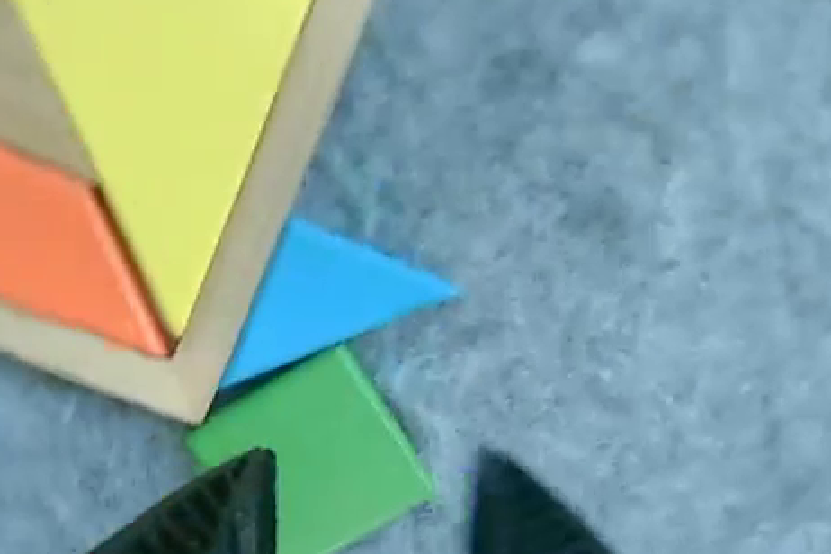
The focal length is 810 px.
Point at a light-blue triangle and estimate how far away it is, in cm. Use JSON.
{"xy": [324, 295], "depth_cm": 14.8}
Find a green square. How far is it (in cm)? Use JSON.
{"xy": [315, 457], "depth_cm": 15.3}
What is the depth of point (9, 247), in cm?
14.4
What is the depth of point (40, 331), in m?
0.147
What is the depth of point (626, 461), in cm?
16.7
